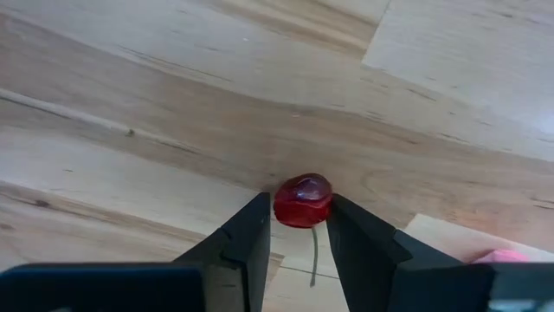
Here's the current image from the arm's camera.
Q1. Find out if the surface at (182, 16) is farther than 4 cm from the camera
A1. yes

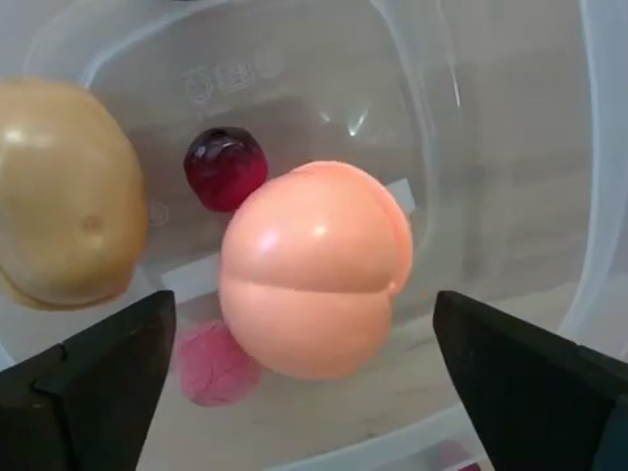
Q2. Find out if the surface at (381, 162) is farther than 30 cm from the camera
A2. no

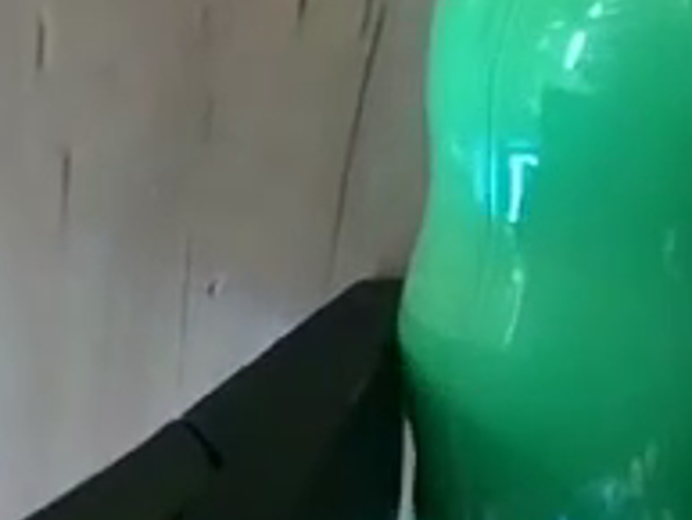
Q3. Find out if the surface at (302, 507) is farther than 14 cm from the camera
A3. no

